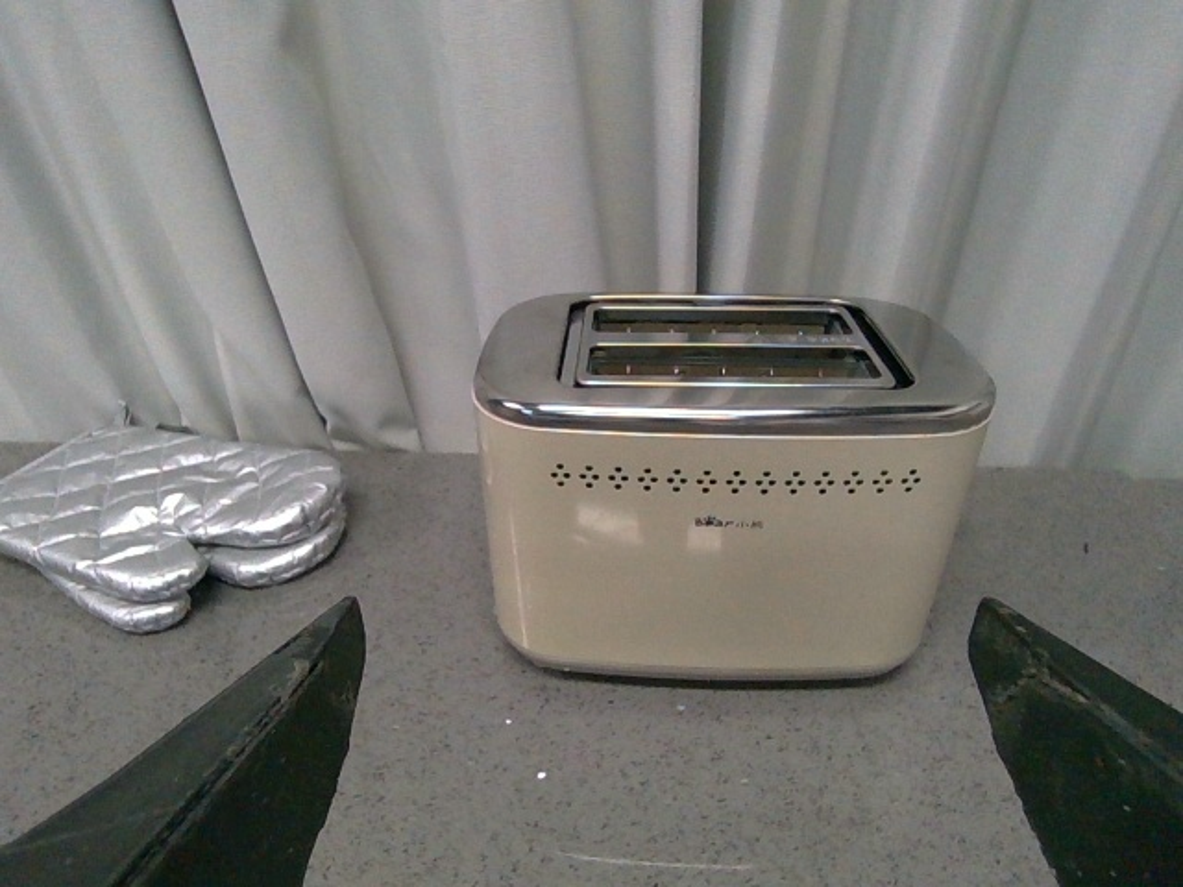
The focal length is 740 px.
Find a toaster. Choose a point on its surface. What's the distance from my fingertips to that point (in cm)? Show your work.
Where the fingertips would meet: pixel (650, 617), depth ≈ 10.0 cm
Toaster: pixel (729, 479), depth ≈ 33.8 cm
Forward = object depth - fingertip depth = 33.8 - 10.0 = 23.8 cm
Right of the fingertips ≈ 5.5 cm
Down from the fingertips ≈ -1.0 cm
Distance = √(forward² + right² + down²) = √(23.8² + 5.5² + (-1.0)²) = 24.4 cm
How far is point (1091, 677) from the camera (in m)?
0.081
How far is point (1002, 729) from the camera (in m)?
0.092
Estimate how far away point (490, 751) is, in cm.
38.1
